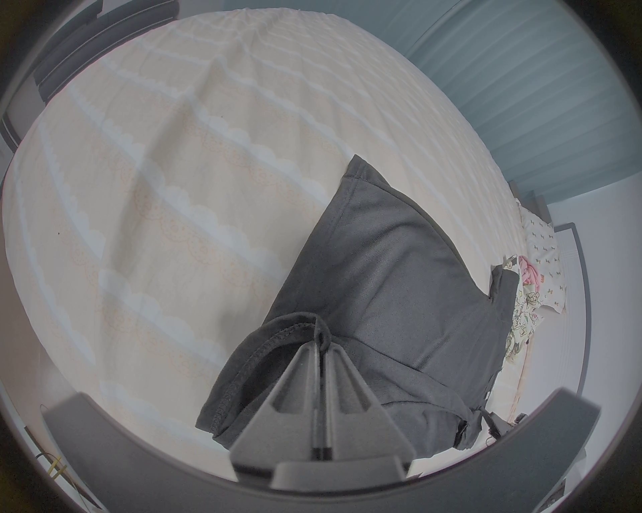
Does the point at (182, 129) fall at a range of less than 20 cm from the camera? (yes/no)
yes
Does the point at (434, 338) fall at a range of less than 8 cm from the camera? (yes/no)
no
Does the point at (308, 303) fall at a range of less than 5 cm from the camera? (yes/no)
no
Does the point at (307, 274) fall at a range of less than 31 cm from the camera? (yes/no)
yes
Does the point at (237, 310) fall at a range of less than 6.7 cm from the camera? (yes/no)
no
